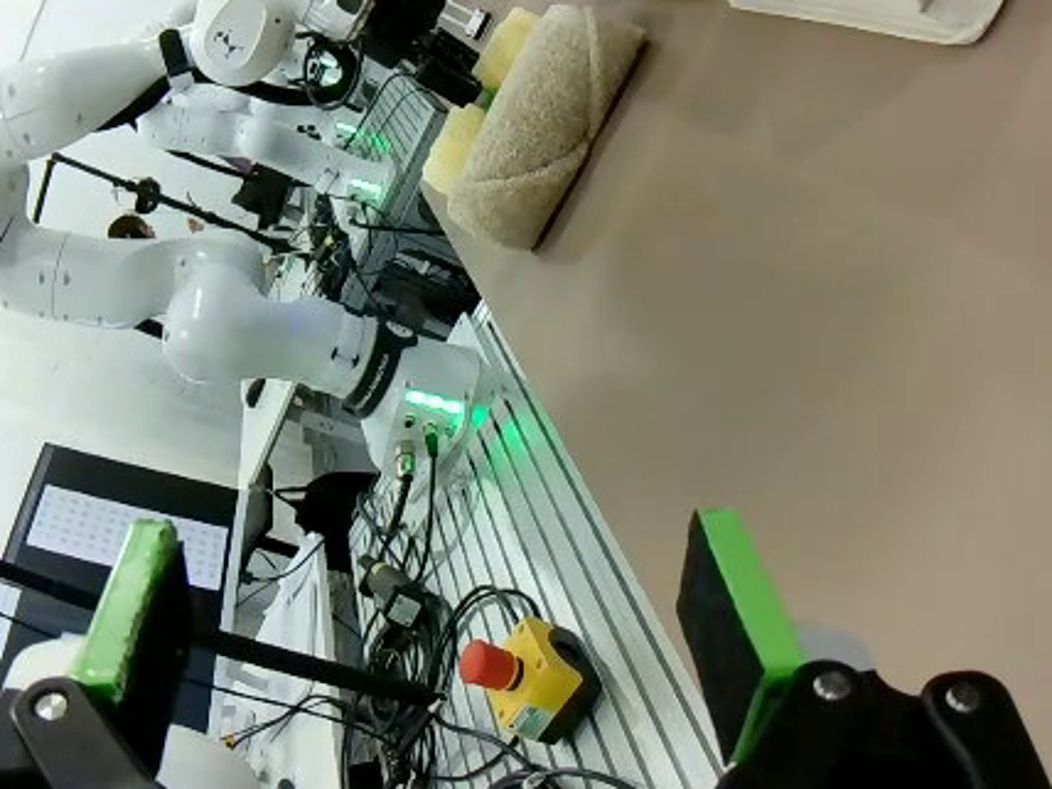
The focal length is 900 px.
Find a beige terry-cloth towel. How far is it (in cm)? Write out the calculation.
Pixel: (569, 74)
Endpoints: (484, 238), (596, 19)
Span in the image = sqrt((596 - 484)^2 + (238 - 19)^2) = 246 px
Real span: about 20.2 cm
Depth = focal length * real span / span in the image = 900 * 20.2 / 246 = 73.9 cm
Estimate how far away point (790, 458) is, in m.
0.393
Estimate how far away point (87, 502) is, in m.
1.324
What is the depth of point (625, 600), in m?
0.695
